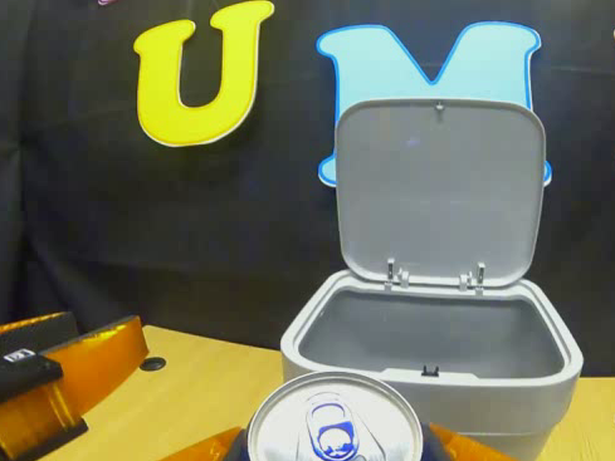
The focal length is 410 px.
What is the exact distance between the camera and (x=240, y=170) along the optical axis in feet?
2.224

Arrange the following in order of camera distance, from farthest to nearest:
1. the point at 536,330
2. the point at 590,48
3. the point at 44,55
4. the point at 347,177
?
the point at 44,55 → the point at 590,48 → the point at 347,177 → the point at 536,330

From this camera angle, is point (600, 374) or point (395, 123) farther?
point (600, 374)

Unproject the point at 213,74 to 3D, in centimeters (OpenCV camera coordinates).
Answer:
(-17.1, -31.8, 65.8)

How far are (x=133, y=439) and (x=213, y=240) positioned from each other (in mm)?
415

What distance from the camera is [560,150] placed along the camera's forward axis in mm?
499

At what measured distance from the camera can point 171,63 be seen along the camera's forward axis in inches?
26.64

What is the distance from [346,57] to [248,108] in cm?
18.6

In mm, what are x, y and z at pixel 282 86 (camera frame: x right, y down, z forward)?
(-44, -271, 624)

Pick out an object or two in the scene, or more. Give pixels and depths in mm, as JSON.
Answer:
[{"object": "blue pop can", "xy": [336, 445], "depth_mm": 115}, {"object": "grey garbage bin", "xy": [433, 379], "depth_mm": 208}]

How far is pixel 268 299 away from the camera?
2.341 ft

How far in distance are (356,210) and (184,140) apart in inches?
16.97

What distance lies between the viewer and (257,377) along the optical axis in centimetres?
64.5

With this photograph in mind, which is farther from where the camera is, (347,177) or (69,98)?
(69,98)

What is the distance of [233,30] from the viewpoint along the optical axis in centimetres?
63.0

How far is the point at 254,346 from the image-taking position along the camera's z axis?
75.1 cm

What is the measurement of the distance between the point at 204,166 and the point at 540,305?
1.942 ft

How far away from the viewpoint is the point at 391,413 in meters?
0.126
